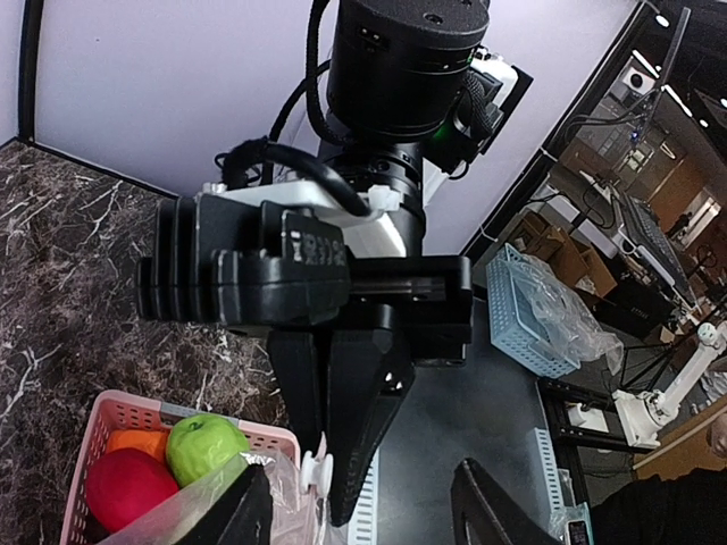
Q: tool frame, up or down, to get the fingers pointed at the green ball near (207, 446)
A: down
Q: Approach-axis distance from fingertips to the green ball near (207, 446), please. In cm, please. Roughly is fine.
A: 14 centimeters
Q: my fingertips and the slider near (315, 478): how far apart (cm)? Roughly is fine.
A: 4 centimeters
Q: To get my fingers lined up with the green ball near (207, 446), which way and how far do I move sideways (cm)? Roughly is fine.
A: 12 centimeters left
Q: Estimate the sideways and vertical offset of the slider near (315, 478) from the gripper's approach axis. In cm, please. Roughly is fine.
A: 2 centimeters left, then 3 centimeters down
